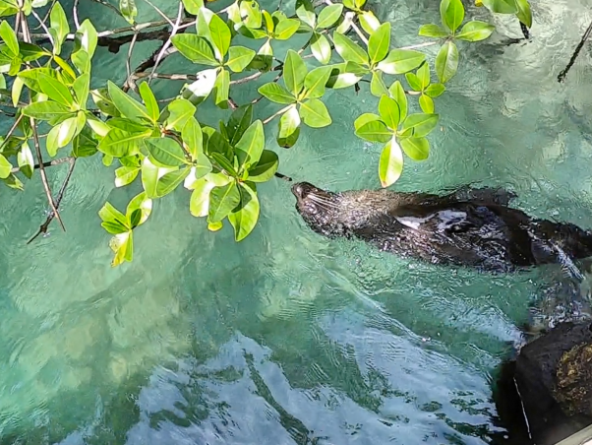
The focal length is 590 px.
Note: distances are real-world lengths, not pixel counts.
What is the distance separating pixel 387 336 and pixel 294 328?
63 cm

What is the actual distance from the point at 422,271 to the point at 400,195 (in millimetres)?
540

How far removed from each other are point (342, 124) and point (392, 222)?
3.41ft

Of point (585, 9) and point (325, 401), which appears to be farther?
point (585, 9)

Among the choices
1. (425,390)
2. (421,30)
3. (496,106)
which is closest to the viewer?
(421,30)

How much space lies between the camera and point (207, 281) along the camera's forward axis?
4192 millimetres

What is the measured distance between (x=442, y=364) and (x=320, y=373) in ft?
2.61

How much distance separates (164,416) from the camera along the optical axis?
3.85 meters

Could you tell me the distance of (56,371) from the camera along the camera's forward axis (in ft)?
13.1

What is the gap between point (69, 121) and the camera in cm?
172

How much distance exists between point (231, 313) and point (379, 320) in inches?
40.1

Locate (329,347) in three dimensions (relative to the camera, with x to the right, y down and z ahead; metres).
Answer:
(0.23, 0.84, 3.96)

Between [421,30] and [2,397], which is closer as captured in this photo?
[421,30]

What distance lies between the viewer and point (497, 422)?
3537mm

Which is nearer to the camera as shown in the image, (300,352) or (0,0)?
(0,0)

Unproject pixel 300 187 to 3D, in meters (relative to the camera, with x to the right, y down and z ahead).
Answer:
(0.03, -0.25, 4.24)

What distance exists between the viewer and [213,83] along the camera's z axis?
1873 millimetres

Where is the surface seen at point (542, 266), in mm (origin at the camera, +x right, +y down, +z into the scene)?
(1605, 286, 3850)

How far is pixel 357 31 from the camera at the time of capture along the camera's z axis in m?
2.21

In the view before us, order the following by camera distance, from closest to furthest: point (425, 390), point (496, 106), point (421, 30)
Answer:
point (421, 30), point (425, 390), point (496, 106)

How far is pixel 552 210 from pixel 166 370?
9.40 feet

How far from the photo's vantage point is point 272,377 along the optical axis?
389cm

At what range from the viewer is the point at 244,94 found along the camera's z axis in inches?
184
